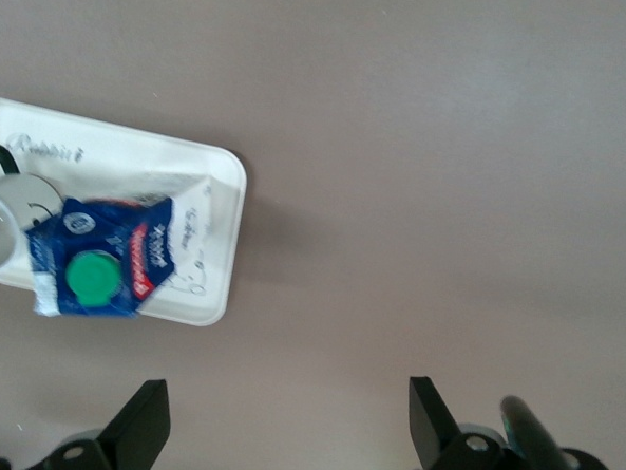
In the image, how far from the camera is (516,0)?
0.396m

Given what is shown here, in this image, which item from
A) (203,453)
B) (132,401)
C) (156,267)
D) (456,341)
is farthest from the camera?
(203,453)

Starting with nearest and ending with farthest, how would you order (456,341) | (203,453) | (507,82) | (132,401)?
(132,401)
(507,82)
(456,341)
(203,453)

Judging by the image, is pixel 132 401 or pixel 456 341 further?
pixel 456 341

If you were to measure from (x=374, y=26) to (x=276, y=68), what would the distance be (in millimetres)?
108

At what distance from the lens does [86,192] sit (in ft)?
1.544

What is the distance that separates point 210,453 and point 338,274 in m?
0.331

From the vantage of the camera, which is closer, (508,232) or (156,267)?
(156,267)

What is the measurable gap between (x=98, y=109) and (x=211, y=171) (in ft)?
0.459

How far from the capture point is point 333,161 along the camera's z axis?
0.451m

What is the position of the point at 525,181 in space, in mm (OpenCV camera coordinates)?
(234, -59, 446)

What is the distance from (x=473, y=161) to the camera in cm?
44.3

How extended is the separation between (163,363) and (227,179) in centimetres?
26.8

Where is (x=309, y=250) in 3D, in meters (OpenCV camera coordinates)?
(-0.004, 0.019, 0.483)

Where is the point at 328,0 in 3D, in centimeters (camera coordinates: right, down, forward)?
(1.6, -23.4, 40.5)

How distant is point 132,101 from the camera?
0.442 metres

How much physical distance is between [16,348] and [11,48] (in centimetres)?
37.4

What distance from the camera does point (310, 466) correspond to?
1.894 ft

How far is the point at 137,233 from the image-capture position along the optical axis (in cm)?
30.1

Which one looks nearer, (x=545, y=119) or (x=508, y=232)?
(x=545, y=119)

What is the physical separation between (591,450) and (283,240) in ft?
1.664

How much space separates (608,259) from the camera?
18.41 inches

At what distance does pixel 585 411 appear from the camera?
52.9cm
